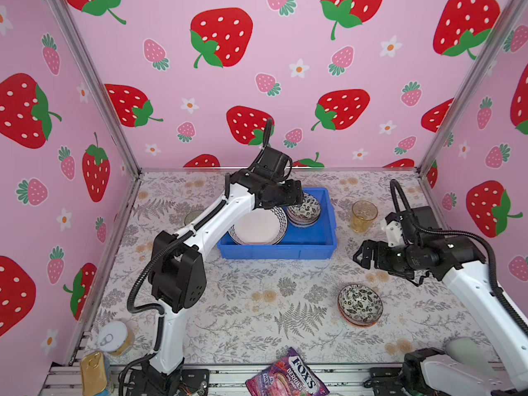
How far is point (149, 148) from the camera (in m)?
1.196
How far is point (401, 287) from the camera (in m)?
0.925
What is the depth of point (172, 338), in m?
0.596
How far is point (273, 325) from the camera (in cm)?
85.5
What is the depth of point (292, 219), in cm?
99.9
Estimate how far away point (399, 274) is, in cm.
69.3
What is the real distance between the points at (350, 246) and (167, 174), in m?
0.759
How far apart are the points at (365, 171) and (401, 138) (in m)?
0.184
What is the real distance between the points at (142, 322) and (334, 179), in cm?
84.3
